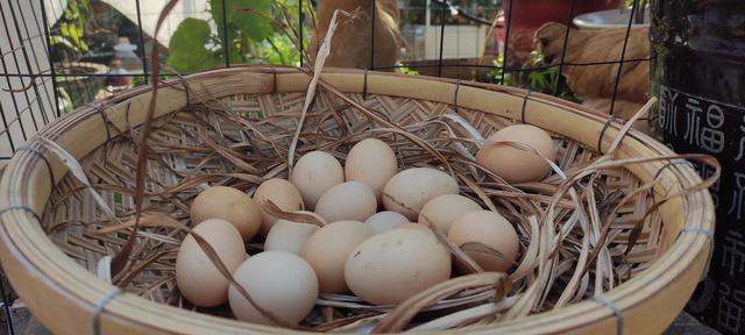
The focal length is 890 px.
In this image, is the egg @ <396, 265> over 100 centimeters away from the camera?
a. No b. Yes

a. No

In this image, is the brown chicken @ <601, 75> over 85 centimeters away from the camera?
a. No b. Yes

b. Yes

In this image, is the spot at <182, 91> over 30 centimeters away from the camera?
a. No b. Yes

b. Yes

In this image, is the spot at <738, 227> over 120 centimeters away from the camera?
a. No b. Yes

a. No

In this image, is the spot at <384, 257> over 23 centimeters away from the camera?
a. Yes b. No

a. Yes

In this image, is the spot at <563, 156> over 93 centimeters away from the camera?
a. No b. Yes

a. No

